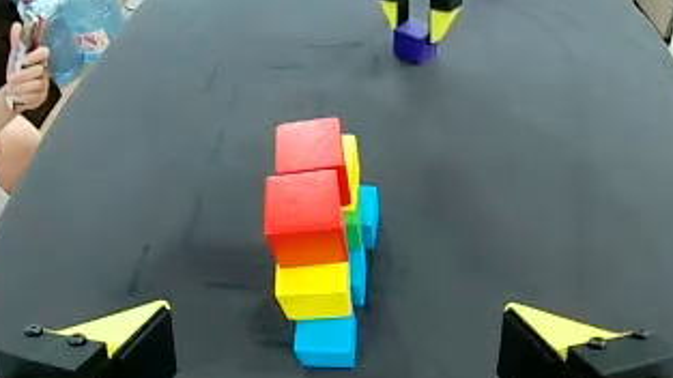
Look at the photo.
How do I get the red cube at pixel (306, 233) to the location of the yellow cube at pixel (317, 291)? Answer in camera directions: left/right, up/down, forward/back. 0 in to the right / 1 in down / 0 in forward
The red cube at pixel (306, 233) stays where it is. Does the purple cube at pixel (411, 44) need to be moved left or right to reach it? Left
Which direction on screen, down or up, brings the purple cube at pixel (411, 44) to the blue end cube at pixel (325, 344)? Down
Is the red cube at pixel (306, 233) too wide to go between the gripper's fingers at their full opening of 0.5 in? Yes
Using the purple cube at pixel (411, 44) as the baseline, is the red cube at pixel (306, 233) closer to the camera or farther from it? Closer
